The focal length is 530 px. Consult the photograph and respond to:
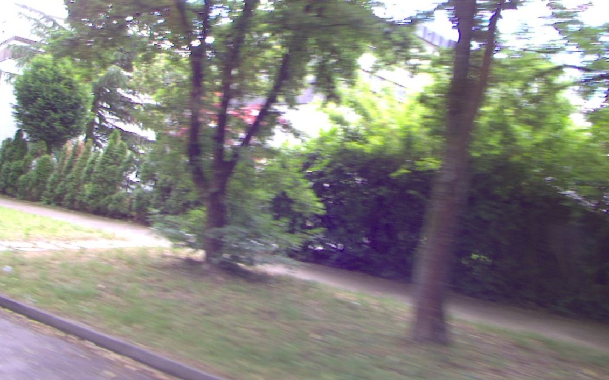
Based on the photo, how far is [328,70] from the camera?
9.29 metres

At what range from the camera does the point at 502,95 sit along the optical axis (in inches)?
346

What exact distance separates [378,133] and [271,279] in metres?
4.39

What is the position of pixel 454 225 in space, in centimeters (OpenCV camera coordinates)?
(142, 33, 521)

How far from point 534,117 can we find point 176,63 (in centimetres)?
646

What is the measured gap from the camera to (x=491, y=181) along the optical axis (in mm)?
9922

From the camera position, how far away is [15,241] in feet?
26.9

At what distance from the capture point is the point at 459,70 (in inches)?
214

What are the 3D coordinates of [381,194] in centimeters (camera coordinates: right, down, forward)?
(160, 8, 1130)

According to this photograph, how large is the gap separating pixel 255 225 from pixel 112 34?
3737 mm

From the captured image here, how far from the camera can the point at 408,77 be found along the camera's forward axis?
804 cm

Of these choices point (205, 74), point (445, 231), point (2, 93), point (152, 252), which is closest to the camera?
point (445, 231)

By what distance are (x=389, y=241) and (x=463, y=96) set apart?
20.8 feet

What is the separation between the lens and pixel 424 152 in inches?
411

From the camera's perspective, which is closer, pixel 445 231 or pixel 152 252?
pixel 445 231

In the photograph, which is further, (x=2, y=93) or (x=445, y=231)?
(x=2, y=93)

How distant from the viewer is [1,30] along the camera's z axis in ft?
89.2

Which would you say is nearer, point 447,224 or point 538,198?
point 447,224

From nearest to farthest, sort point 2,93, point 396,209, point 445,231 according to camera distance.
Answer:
1. point 445,231
2. point 396,209
3. point 2,93

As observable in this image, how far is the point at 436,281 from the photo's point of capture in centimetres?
517

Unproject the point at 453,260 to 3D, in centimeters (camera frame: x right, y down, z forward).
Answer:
(143, 66, 526)

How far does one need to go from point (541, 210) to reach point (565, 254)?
119cm

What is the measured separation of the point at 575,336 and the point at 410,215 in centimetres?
369
